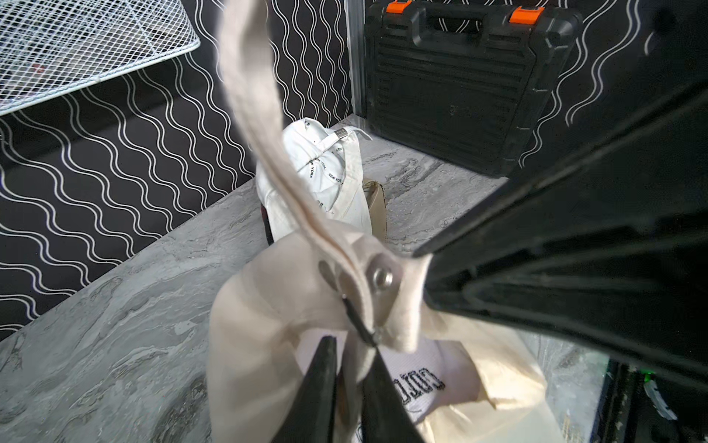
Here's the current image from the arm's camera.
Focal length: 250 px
Operator: How far back from the lens is the spot at pixel x=381, y=411?
Robot: 60 mm
Operator: Tell me how far into the scene the spot at pixel x=147, y=53 sits, measured from the camera.
Robot: 310 mm
Operator: How much distance separates the camera from the spot at pixel x=320, y=43?
Robot: 639 mm
Operator: What's the extra depth of the spot at pixel x=171, y=112 beyond the spot at pixel x=266, y=428?
Robot: 345 mm
Operator: Guess how far the spot at pixel x=68, y=252 is from the lens.
Robot: 447 mm
